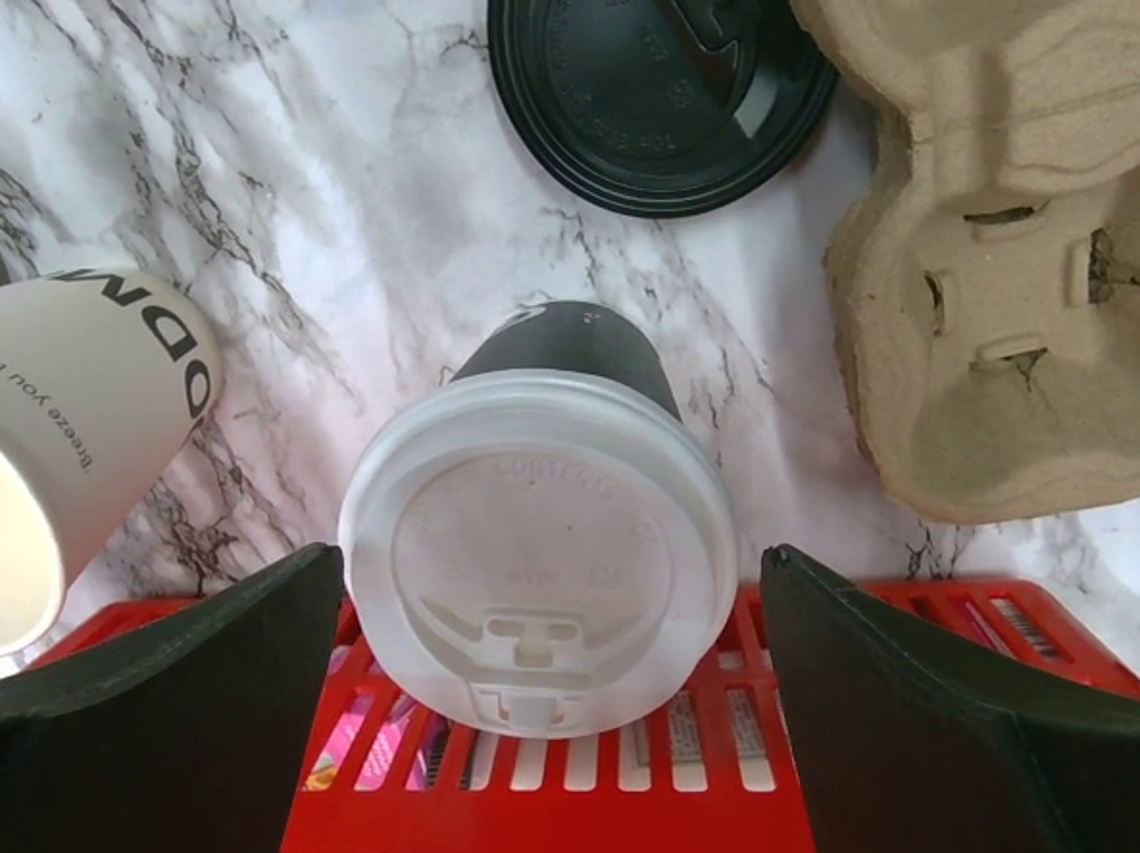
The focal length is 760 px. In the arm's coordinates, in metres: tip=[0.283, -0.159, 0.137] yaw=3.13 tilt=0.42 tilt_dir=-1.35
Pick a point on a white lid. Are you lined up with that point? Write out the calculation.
White lid: pixel (535, 533)
Going straight down, the gripper lands at: (552, 551)
Gap right in the picture: about -0.004 m
Gap up in the picture: about 0.004 m
Picture right, in the arm's axes = (cos(yaw), sin(yaw)) = (cos(3.13), sin(3.13)) = (-1.000, 0.012)
Picture up, in the arm's axes = (-sin(yaw), cos(yaw)) = (-0.012, -1.000)
Move = gap right * picture right + gap up * picture up = -0.004 * (-1.000, 0.012) + 0.004 * (-0.012, -1.000) = (0.004, -0.004) m
New position = tip + move = (0.283, -0.159) + (0.004, -0.004) = (0.287, -0.163) m
Length of the move = sqrt(0.004^2 + (-0.004)^2) = 0.006 m
Lined up (within 0.02 m)? 0.006 < 0.02, so yes
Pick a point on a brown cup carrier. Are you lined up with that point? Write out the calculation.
Brown cup carrier: pixel (1010, 268)
Going straight down, the gripper lands at: (552, 551)
Gap right in the picture: about 0.119 m
Gap up in the picture: about 0.037 m
Picture right, in the arm's axes = (cos(yaw), sin(yaw)) = (cos(3.13), sin(3.13)) = (-1.000, 0.012)
Picture up, in the arm's axes = (-sin(yaw), cos(yaw)) = (-0.012, -1.000)
Move = gap right * picture right + gap up * picture up = 0.119 * (-1.000, 0.012) + 0.037 * (-0.012, -1.000) = (-0.119, -0.036) m
New position = tip + move = (0.283, -0.159) + (-0.119, -0.036) = (0.164, -0.195) m
Length of the move = sqrt((-0.119)^2 + (-0.036)^2) = 0.124 m
Lined up (within 0.02 m)? 0.124 >= 0.02, so no
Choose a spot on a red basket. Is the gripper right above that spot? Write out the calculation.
Red basket: pixel (600, 827)
Going straight down, the gripper lands at: (552, 551)
Gap right in the picture: about 0.010 m
Gap up in the picture: about -0.084 m
Picture right, in the arm's axes = (cos(yaw), sin(yaw)) = (cos(3.13), sin(3.13)) = (-1.000, 0.012)
Picture up, in the arm's axes = (-sin(yaw), cos(yaw)) = (-0.012, -1.000)
Move = gap right * picture right + gap up * picture up = 0.010 * (-1.000, 0.012) + (-0.084) * (-0.012, -1.000) = (-0.009, 0.084) m
New position = tip + move = (0.283, -0.159) + (-0.009, 0.084) = (0.274, -0.075) m
Length of the move = sqrt((-0.009)^2 + 0.084^2) = 0.084 m
Lined up (within 0.02 m)? 0.084 >= 0.02, so no
